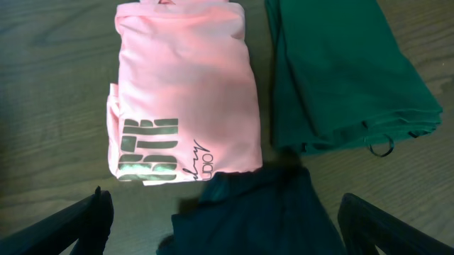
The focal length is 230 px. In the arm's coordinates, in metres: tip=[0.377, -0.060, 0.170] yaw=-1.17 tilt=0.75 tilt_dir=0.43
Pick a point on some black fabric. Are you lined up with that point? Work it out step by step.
Black fabric: pixel (259, 215)
Going straight down, the gripper lands at: (229, 206)
Error right in the picture ≈ 0.031 m
Error up in the picture ≈ -0.009 m
Picture right, in the arm's axes = (cos(yaw), sin(yaw)) = (cos(-1.17), sin(-1.17)) = (0.390, -0.921)
Picture up, in the arm's axes = (-sin(yaw), cos(yaw)) = (0.921, 0.390)
Move = error right × picture right + error up × picture up = 0.031 × (0.390, -0.921) + (-0.009) × (0.921, 0.390) = (0.004, -0.032) m
Goal = tip + move = (0.377, -0.060) + (0.004, -0.032) = (0.381, -0.092) m
Distance to move = √(0.004² + (-0.032)²) = 0.032 m
Lined up (within 0.02 m)? 0.032 ≥ 0.02, so no
